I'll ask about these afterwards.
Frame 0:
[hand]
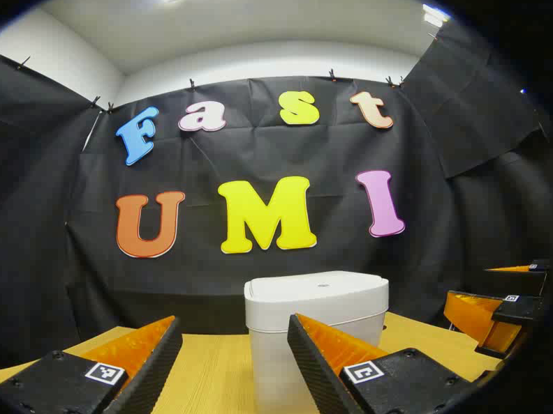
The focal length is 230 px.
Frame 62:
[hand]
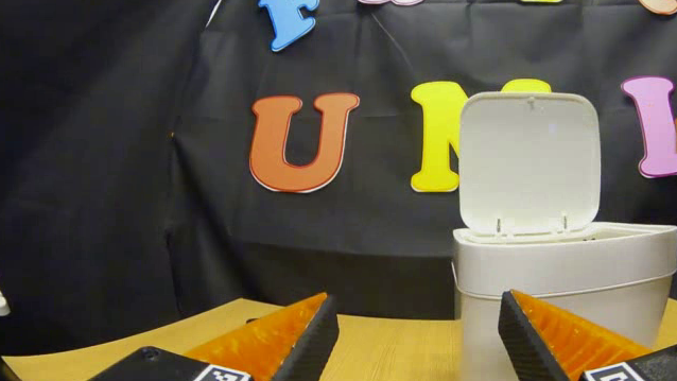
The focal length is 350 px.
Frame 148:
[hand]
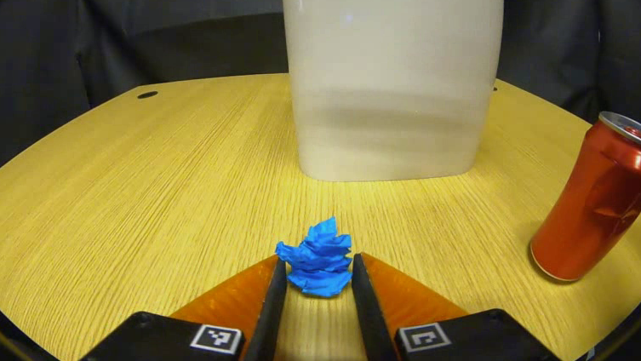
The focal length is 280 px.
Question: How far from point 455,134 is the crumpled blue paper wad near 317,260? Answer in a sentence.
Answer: My estimate is 16.3 cm.

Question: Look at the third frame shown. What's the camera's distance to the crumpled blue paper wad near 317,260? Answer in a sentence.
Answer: The crumpled blue paper wad near 317,260 sits about 14.9 cm away.

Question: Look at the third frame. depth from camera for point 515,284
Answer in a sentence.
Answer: I'd estimate 13.1 cm.

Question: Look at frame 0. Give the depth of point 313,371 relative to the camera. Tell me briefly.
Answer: 8.4 cm or so.

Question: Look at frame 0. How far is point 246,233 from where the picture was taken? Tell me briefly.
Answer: Somewhere near 76.4 cm.

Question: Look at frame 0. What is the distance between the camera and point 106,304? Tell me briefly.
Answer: 59.0 cm from the camera.

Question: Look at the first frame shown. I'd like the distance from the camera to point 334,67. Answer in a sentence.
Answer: It's 108.5 cm away.

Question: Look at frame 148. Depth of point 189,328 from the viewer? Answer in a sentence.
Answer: Point 189,328 sits about 7.3 cm away.

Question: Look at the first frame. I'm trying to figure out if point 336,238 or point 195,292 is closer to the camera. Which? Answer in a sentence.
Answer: Point 195,292 is closer to the camera.

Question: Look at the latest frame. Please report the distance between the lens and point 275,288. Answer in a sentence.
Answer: It's 12.0 cm away.

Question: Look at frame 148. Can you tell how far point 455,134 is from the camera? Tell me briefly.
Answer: 21.0 cm, roughly.

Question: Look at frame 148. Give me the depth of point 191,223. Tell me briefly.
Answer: About 19.5 cm.

